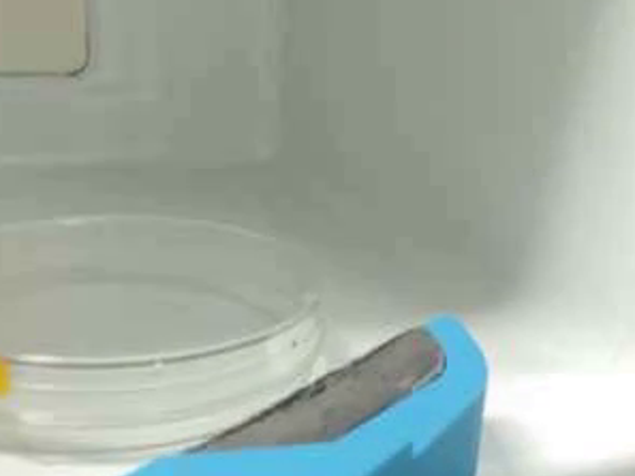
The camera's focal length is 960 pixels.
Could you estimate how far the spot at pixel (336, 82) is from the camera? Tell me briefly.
The depth is 35.6 centimetres.
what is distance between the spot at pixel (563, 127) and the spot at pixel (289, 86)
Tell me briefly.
18.7 centimetres
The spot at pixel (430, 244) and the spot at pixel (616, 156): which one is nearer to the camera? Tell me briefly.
The spot at pixel (616, 156), I think.
